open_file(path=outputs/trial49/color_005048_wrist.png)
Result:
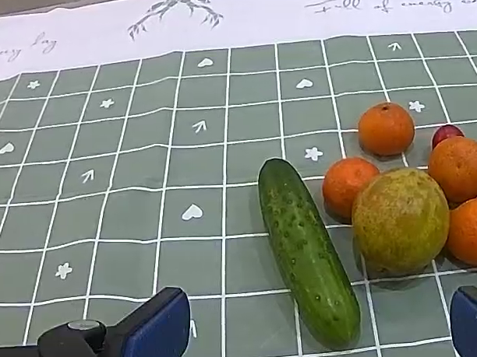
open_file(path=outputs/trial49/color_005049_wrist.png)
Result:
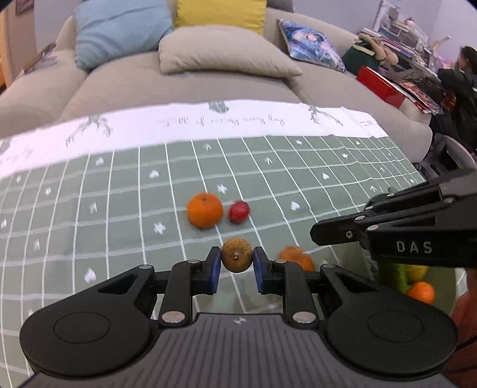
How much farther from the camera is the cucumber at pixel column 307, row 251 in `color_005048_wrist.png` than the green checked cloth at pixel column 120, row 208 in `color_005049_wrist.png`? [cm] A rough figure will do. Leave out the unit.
9
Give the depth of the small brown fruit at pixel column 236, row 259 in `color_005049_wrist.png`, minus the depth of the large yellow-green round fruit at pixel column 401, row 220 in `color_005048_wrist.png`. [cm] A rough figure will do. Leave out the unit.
-20
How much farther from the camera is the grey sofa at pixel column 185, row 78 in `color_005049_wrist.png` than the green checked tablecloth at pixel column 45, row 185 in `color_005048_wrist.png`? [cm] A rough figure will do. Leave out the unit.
9
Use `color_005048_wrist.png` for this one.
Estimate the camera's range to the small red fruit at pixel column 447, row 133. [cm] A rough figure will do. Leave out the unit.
45
